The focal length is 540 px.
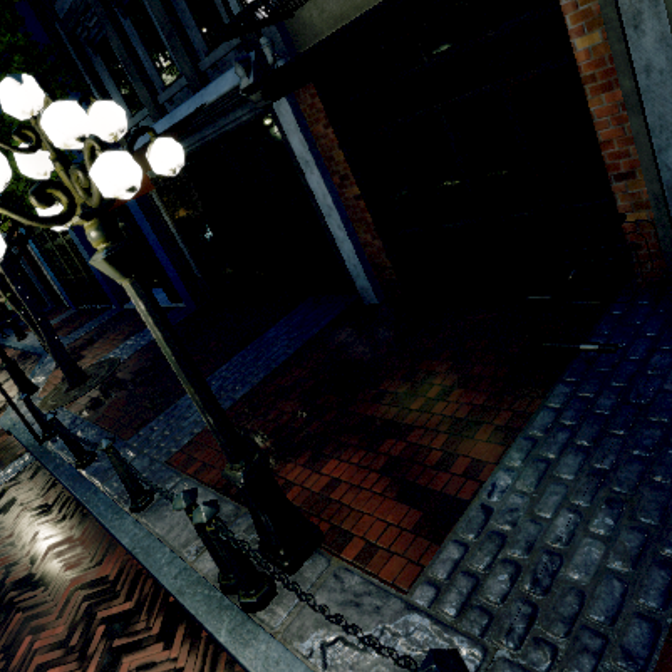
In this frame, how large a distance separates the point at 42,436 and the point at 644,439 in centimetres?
841

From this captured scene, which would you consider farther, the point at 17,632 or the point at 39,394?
the point at 39,394

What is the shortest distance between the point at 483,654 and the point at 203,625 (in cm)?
199

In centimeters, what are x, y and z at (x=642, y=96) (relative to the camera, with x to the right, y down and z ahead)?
(243, -193, 436)

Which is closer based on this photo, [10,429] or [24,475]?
[24,475]

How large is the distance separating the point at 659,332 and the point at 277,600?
3.69m

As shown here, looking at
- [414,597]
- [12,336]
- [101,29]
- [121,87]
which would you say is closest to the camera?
[414,597]

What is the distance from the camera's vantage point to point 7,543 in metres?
6.47

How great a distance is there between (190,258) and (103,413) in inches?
168

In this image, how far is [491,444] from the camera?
4.35m

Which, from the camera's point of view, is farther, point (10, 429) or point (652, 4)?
point (10, 429)

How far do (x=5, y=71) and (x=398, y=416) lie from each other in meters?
8.41

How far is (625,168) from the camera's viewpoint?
475 centimetres

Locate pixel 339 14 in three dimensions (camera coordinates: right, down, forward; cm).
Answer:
(3, -372, 595)

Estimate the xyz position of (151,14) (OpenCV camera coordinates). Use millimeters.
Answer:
(-2907, -5063, 7881)

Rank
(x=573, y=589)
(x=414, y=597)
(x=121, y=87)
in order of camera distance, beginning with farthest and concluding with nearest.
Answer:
(x=121, y=87), (x=414, y=597), (x=573, y=589)

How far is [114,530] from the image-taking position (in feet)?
17.9

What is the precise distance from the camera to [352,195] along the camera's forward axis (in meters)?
7.03

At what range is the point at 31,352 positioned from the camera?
53.5 feet

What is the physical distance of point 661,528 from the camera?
3215 mm

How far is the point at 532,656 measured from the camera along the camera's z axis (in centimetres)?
291

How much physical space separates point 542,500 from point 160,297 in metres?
12.6

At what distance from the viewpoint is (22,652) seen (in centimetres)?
468
